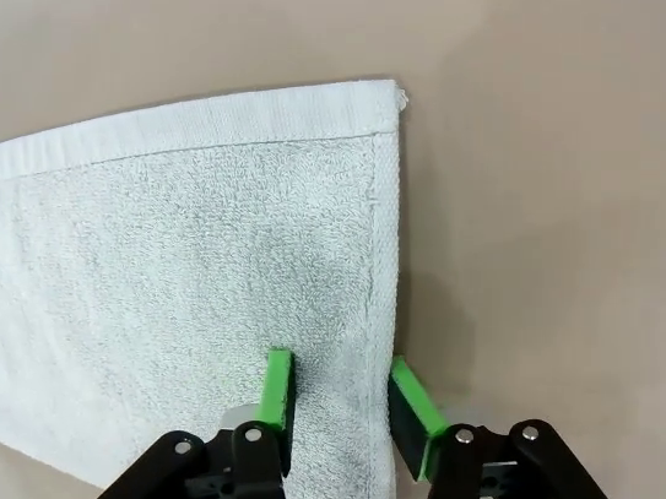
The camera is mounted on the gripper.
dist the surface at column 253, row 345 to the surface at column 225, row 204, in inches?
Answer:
About 2.0 in.
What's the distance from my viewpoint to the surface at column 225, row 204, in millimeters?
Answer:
About 146 mm.
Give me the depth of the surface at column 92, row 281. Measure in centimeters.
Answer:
About 17.1 cm.
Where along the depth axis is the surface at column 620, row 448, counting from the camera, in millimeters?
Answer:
About 137 mm.
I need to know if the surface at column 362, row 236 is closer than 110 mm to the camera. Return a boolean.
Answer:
False
